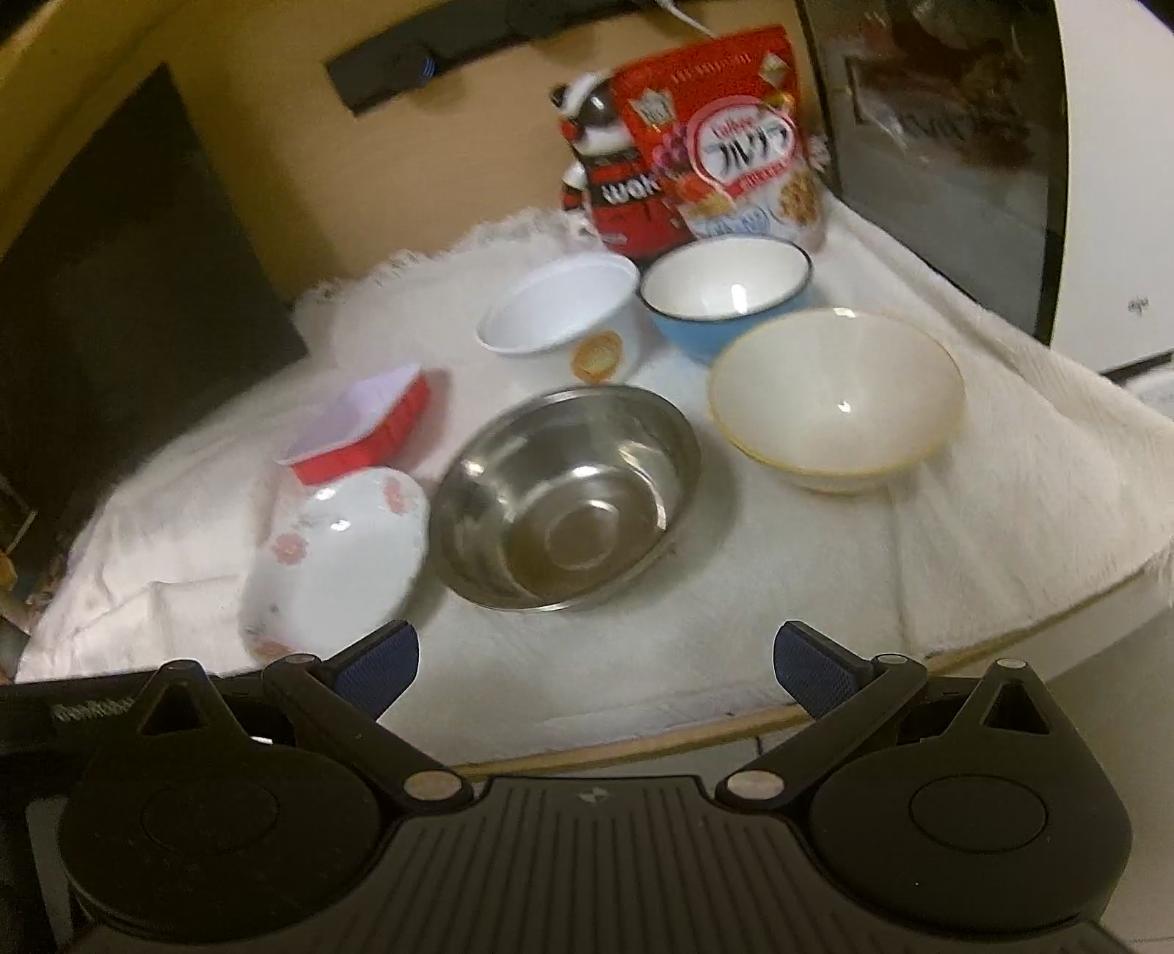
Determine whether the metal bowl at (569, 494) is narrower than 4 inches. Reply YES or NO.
NO

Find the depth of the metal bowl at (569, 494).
about 15.5 inches

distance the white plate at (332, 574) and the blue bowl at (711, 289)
about 16.0 inches

